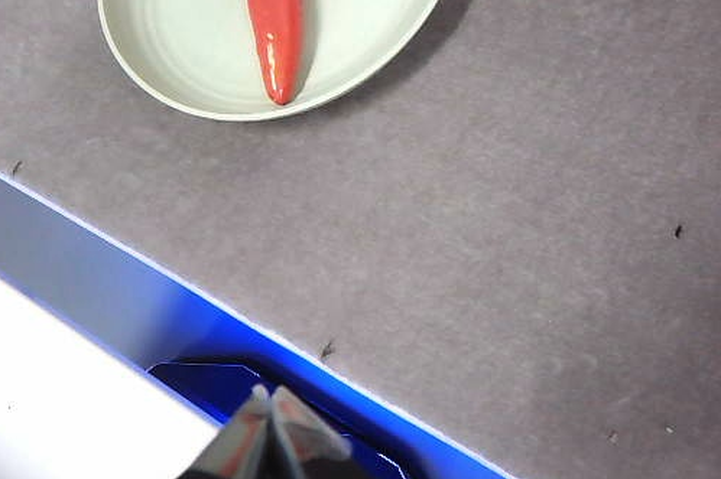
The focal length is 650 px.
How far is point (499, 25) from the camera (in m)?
0.327
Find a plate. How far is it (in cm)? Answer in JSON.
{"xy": [175, 19], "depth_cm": 38.0}
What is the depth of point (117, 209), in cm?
36.3
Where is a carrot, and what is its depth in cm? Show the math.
Position in the image: (270, 33)
Edges: (252, 22), (302, 22)
Apparent size = 302 − 252 = 50 px
True size ≈ 2.6 cm
Depth = focal length × true size / apparent size = 650 × 2.6 / 50 = 33.8 cm
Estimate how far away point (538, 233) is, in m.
0.300
